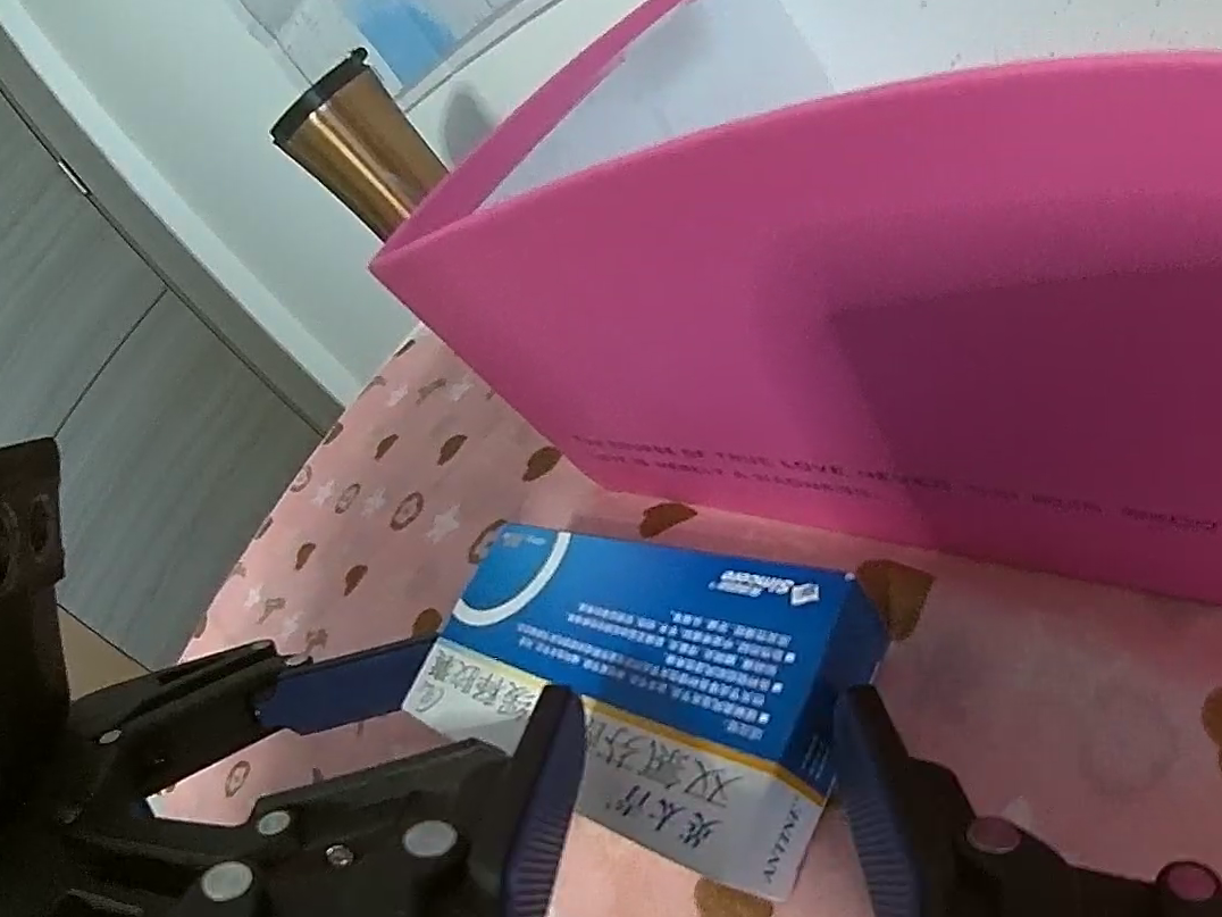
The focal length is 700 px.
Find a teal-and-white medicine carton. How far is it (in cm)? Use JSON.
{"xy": [709, 669], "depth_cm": 12.8}
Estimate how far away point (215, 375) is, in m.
1.10
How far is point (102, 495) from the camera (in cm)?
95.0
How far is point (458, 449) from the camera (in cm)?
30.9
